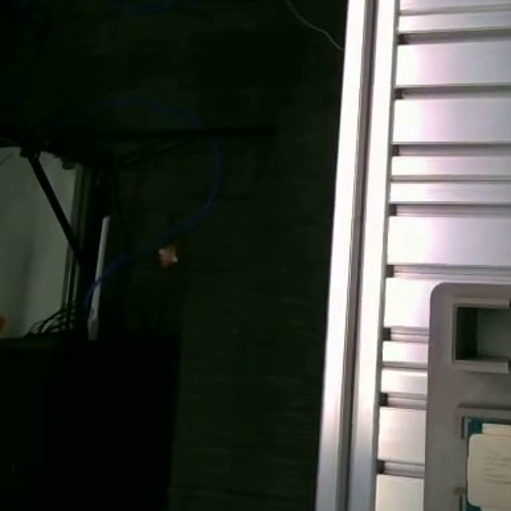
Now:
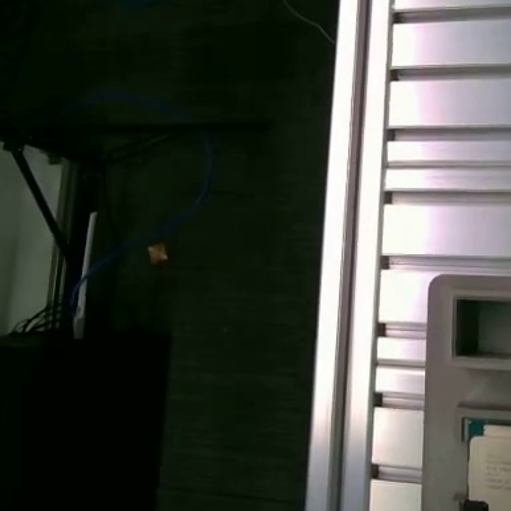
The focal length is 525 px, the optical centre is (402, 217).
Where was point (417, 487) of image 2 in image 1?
[420, 482]
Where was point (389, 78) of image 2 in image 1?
[394, 97]
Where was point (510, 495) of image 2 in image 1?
[506, 489]
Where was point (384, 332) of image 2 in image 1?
[389, 337]
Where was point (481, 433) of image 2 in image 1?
[479, 431]
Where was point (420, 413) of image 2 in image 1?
[423, 413]
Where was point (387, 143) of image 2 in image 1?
[391, 158]
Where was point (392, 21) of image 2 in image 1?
[397, 42]
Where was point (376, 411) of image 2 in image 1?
[382, 410]
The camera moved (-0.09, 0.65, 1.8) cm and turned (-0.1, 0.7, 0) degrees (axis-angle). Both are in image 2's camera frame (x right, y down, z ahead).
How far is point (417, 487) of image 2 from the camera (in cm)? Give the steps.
In image 1: (420, 482)
Lens distortion: small
Without the rotation = (420, 482) rotated by (0.1, -0.7, 0) degrees = (414, 481)
Shift in y = 481 − 487 = -6 px, too small to triangulate
Depth by eye ≈ 28.6 cm
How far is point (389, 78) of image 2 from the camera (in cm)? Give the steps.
In image 1: (394, 97)
Lens distortion: small
Without the rotation = (394, 97) rotated by (0.1, -0.7, 0) degrees = (388, 96)
Shift in y = 96 − 78 = 18 px
Pixels from centre = 96 − 217 = -121 px
Depth = (focal length × move down − pixels from centre × move ahead) ÷ shift = (525 × 0.65 − (-121) × 1.8) ÷ 18 = (341.25 − (-217.8)) ÷ 18 = 559.05 ÷ 18 = 31.1 cm
